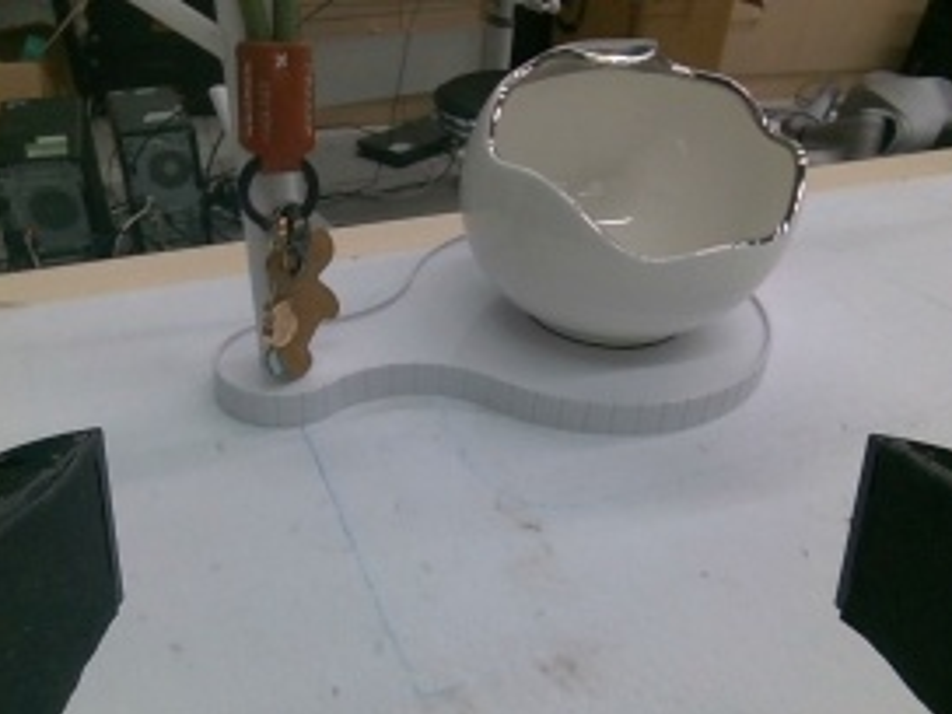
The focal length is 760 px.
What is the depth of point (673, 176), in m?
0.35
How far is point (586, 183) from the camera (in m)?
0.36
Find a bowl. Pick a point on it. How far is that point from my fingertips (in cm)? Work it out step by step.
Where the fingertips would meet: pixel (471, 463), depth ≈ 11.2 cm
Bowl: pixel (631, 180), depth ≈ 35.7 cm
Forward = object depth - fingertip depth = 35.7 - 11.2 = 24.5 cm
Right of the fingertips ≈ 9.9 cm
Down from the fingertips ≈ -11.9 cm
Straight-line distance = √(forward² + right² + down²) = √(24.5² + 9.9² + (-11.9)²) = 29.0 cm
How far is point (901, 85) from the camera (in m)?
2.31
